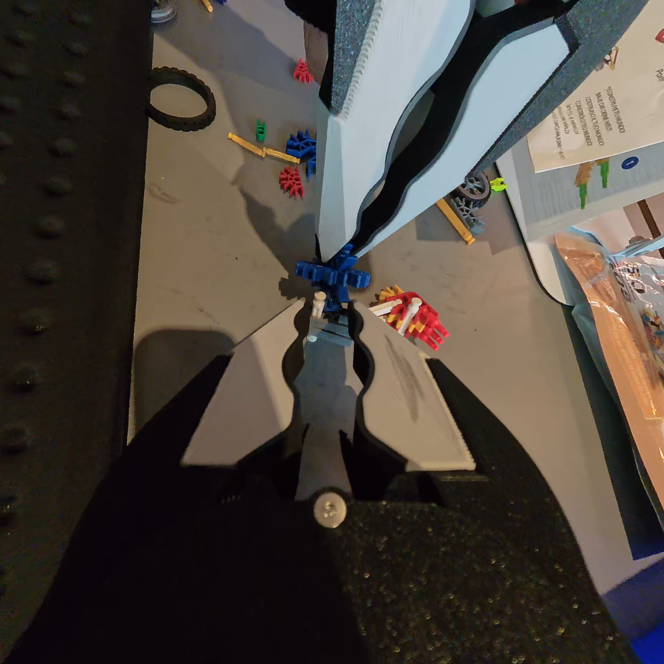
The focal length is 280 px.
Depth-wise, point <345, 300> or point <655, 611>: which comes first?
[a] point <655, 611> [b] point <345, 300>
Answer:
b
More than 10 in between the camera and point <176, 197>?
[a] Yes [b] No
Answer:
b
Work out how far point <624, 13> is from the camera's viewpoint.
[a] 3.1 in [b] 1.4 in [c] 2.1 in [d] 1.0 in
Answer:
a
